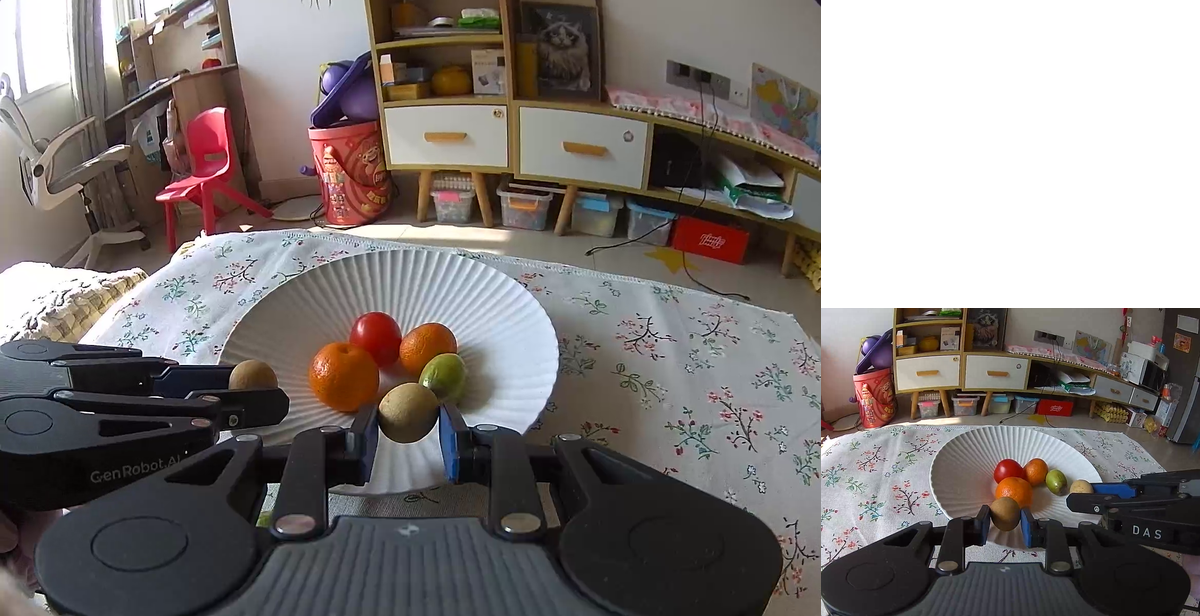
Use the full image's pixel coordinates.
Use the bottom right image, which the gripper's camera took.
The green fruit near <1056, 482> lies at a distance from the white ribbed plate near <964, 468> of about 11.0 cm.
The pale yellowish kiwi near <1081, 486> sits 16.9 cm from the camera.
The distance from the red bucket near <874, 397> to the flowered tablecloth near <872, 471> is 89.3 cm.
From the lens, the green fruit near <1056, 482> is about 21.5 cm away.
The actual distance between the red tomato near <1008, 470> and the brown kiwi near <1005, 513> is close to 8.7 cm.
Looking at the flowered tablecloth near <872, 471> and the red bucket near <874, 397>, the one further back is the red bucket.
